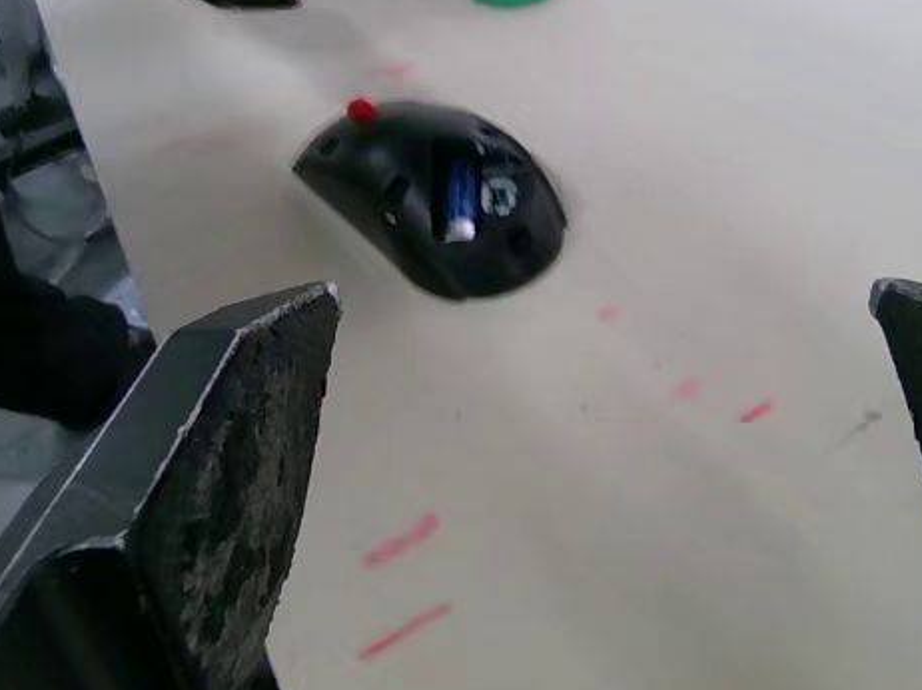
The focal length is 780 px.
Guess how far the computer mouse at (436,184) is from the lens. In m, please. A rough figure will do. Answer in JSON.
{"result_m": 0.25}
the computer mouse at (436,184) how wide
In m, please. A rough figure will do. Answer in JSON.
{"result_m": 0.06}
